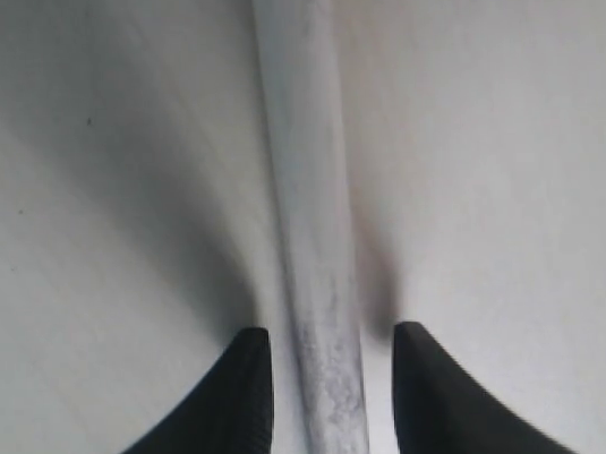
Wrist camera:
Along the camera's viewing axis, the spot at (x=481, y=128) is 0.11 m out.
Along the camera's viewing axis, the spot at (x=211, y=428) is 0.08 m out.
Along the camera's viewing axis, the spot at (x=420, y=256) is 0.12 m out.
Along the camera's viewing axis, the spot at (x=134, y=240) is 0.12 m out.
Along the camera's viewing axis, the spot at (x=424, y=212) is 0.12 m out.
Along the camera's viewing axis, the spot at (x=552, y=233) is 0.12 m out.
